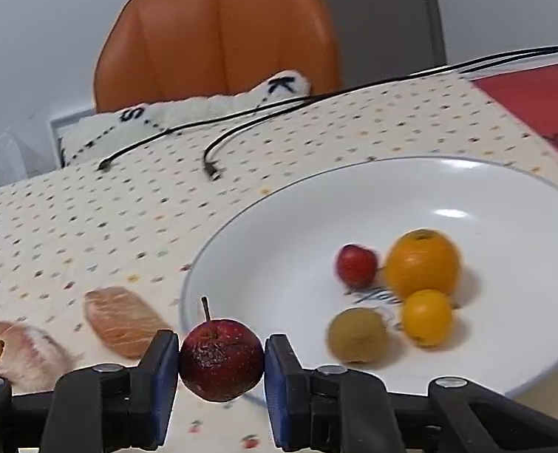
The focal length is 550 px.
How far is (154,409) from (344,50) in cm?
178.0

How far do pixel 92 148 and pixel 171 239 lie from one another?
59.8cm

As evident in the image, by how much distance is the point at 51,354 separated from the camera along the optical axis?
0.284 meters

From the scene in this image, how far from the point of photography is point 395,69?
1.798m

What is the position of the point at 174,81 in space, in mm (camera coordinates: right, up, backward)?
(-190, 268, -988)

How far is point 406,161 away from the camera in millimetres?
334

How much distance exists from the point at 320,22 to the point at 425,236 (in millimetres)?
647

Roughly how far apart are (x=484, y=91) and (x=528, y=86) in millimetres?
48

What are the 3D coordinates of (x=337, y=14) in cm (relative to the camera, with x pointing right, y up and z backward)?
(19.8, 68.1, -169.3)

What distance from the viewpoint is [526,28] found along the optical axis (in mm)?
1193

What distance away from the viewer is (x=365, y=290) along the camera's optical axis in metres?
0.291

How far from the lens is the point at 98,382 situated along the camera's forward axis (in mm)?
92

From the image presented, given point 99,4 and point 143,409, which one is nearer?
point 143,409

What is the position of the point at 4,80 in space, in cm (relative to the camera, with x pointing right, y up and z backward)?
(-91.7, 49.5, -165.7)

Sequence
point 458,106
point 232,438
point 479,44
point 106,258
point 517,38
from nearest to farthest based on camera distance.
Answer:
point 232,438 → point 106,258 → point 458,106 → point 517,38 → point 479,44

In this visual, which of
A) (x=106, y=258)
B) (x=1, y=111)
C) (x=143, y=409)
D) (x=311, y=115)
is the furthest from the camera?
(x=1, y=111)

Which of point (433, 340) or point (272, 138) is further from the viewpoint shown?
point (272, 138)

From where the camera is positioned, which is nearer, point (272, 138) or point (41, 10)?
point (272, 138)

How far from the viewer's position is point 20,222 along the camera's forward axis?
0.493m

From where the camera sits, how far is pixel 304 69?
0.859 m

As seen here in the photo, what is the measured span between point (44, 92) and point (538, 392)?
5.941ft

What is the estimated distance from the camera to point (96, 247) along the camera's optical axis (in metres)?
0.412
